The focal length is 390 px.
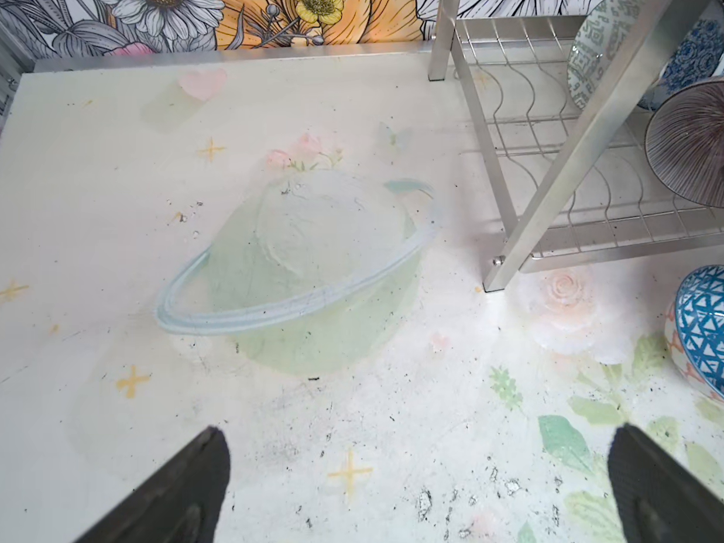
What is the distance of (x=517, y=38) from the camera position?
43.5cm

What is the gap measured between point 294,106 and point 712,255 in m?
0.486

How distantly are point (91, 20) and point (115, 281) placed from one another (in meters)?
0.305

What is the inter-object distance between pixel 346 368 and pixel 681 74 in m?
0.482

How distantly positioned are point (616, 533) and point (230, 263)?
38.1 cm

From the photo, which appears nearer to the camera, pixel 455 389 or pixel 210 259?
pixel 455 389

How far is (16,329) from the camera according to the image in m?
0.376

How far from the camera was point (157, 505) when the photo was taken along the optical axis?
0.079 metres

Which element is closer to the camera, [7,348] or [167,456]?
[167,456]

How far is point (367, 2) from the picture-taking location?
1.531 feet

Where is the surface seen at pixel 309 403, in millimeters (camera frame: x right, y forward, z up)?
(-38, 341, -98)

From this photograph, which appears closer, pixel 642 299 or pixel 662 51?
pixel 662 51

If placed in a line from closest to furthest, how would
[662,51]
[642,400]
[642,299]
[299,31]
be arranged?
[662,51], [642,400], [642,299], [299,31]

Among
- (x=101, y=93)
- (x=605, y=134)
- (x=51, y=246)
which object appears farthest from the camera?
(x=101, y=93)

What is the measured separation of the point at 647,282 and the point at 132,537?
0.434 meters

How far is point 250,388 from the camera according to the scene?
34.8 centimetres

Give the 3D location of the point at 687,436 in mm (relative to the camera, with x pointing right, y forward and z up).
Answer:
(279, 313, -133)

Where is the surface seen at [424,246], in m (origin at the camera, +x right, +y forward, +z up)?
(0.063, 0.387, 0.025)

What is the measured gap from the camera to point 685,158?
0.323 metres

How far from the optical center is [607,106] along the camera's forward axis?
160 millimetres

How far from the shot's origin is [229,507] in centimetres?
32.0

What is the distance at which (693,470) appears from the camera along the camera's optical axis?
30.4cm

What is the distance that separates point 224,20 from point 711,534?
0.580 m
